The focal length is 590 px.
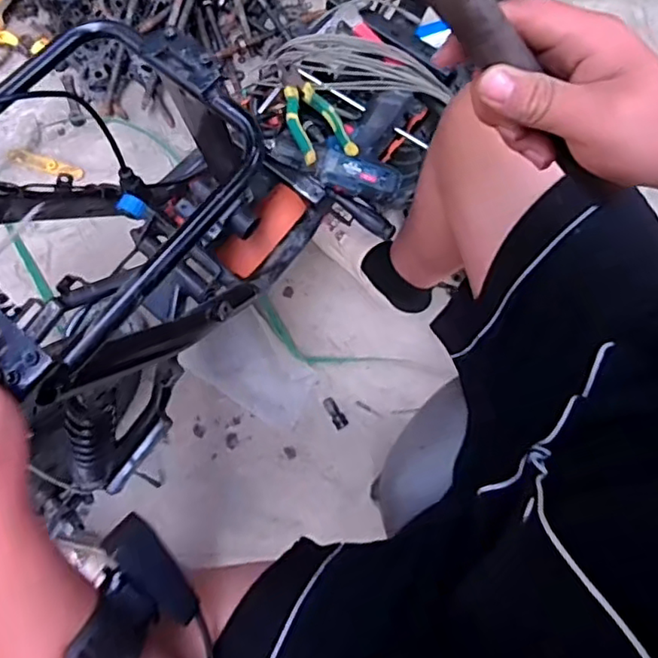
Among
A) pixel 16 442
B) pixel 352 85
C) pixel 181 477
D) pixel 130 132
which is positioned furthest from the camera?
pixel 130 132

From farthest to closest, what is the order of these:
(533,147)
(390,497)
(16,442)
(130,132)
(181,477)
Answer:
(130,132)
(181,477)
(390,497)
(16,442)
(533,147)

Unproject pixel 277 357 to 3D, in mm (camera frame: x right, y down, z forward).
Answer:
(-91, 36, 1031)

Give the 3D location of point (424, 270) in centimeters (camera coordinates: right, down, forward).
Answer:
(13.4, -9.1, 85.6)

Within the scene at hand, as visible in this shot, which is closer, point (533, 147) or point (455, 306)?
point (533, 147)

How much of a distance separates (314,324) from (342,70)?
454 millimetres

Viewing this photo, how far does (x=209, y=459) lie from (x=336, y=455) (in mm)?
205

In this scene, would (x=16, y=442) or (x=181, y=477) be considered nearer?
(x=16, y=442)

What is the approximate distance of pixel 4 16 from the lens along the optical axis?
113.6 cm

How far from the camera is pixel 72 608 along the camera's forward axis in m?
0.377

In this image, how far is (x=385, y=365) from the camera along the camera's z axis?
3.596 feet

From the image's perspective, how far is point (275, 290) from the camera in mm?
1086

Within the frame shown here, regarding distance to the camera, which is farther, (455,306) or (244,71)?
(244,71)

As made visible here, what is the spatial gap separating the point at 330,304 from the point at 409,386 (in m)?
0.197

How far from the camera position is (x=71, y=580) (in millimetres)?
385

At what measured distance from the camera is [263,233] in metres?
0.869

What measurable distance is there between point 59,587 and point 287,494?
0.665 metres

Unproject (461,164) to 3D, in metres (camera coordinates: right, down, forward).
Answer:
(0.135, -0.171, 0.592)

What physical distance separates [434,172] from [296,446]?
0.548 m

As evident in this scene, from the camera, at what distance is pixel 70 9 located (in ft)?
3.602

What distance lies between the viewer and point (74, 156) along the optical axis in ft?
3.633

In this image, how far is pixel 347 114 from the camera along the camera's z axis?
83.4 cm

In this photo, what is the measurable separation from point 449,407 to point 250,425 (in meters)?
0.444
